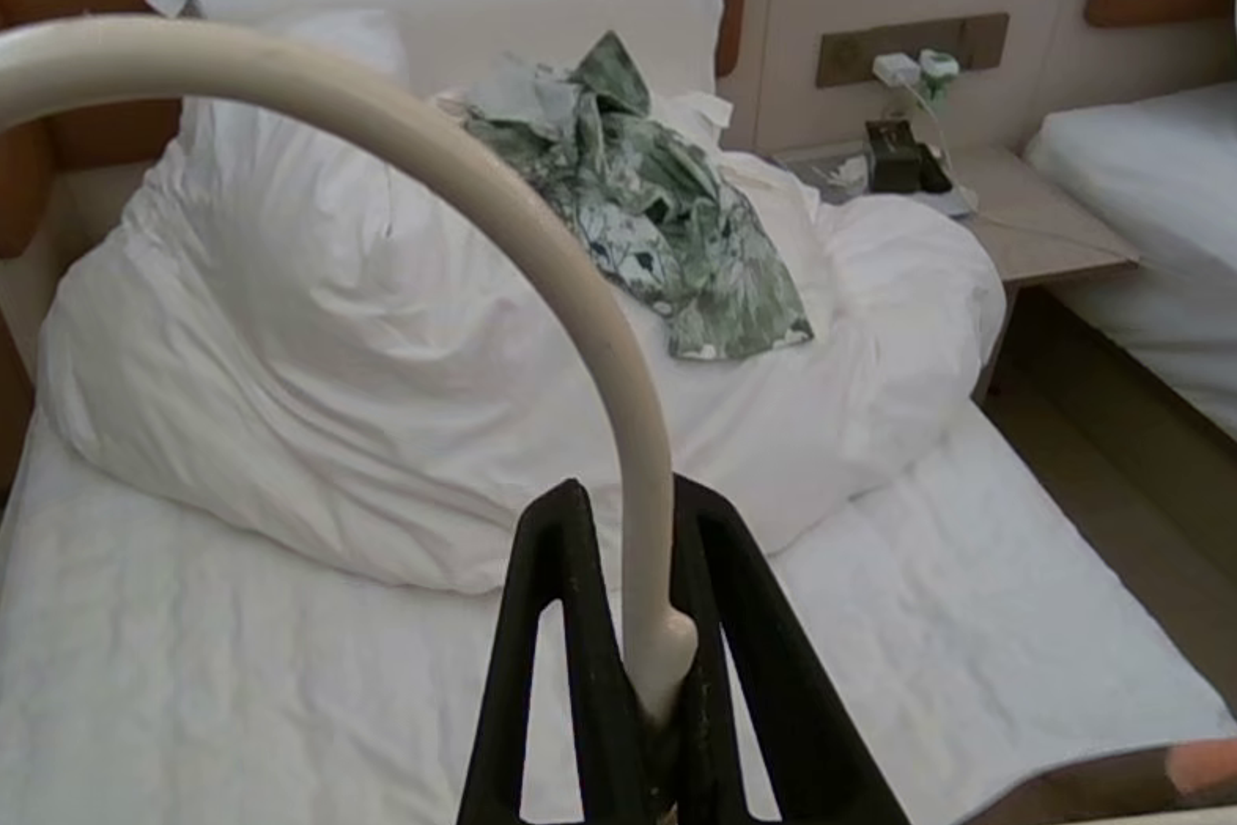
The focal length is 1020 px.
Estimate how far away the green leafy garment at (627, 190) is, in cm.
103.4
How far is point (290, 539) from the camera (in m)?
1.10
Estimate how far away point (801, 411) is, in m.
1.04
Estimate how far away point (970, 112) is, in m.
1.91
